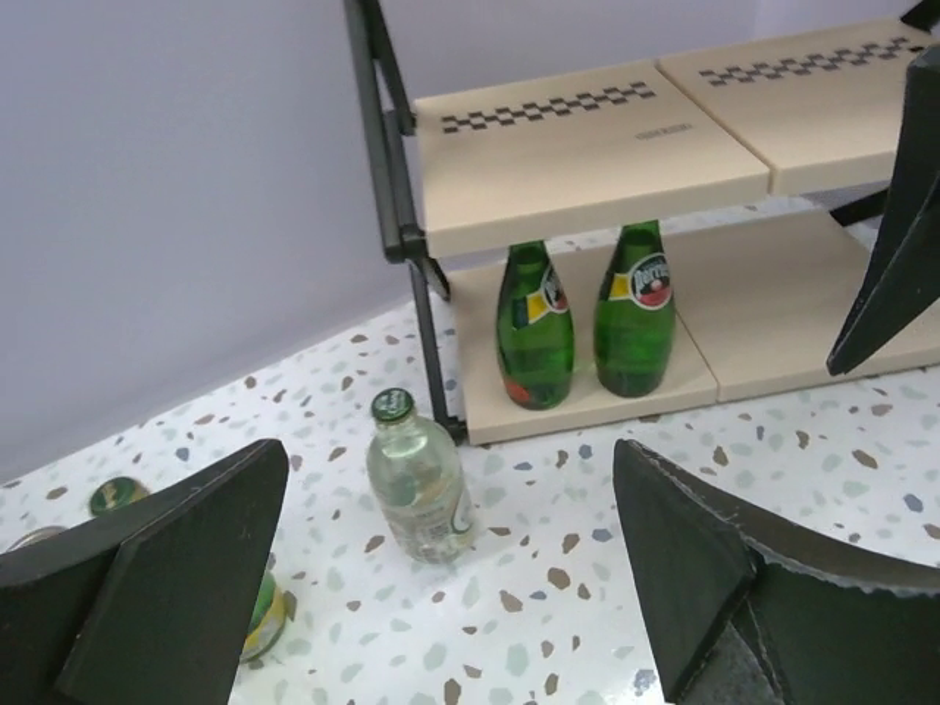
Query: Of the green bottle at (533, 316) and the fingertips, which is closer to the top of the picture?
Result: the green bottle at (533, 316)
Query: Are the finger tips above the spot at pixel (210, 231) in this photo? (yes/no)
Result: no
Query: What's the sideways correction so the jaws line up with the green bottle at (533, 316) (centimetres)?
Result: 5.2 right
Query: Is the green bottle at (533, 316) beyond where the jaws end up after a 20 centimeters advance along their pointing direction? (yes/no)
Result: yes
